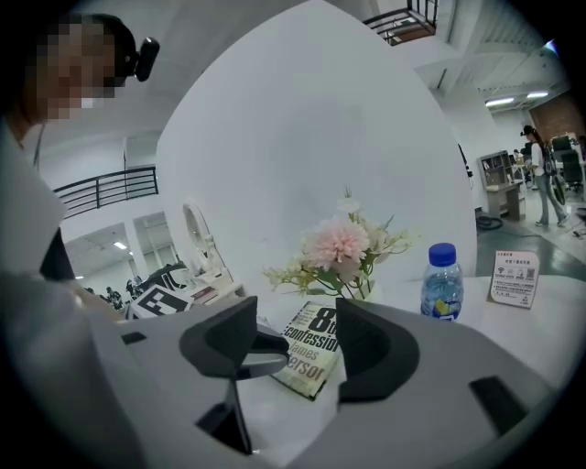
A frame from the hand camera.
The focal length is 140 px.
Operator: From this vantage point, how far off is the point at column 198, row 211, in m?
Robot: The depth is 1.074 metres.
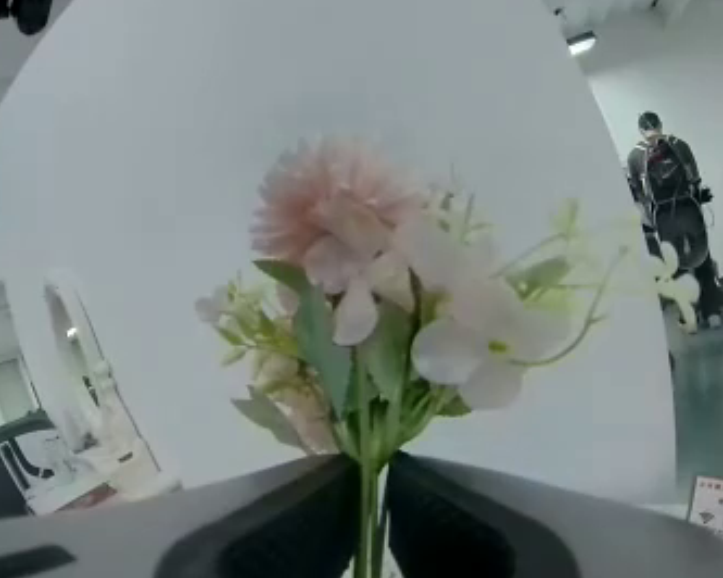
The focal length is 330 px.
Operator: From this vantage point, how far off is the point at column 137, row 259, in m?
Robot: The depth is 0.757 metres.
